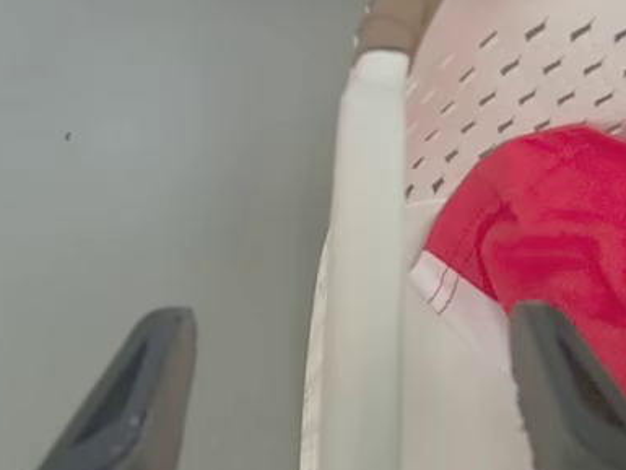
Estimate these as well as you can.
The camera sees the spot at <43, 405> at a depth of 27 cm.
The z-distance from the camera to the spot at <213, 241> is 29 cm.
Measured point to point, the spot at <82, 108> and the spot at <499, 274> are 16 cm apart.
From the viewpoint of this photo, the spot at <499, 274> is 24 cm away.
